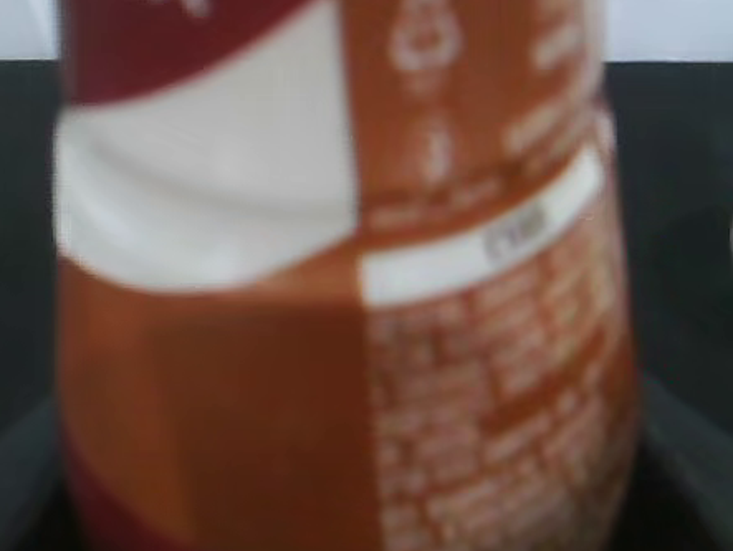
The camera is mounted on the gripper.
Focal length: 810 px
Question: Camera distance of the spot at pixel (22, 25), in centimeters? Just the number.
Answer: 23.7

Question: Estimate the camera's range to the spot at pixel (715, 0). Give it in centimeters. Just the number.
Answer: 22.4

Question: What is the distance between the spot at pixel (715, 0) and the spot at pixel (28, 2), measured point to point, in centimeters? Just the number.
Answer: 19.5

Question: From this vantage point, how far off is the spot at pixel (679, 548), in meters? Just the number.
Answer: 0.078

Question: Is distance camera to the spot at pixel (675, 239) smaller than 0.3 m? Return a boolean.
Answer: True

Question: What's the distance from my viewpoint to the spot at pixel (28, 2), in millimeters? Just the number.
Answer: 232

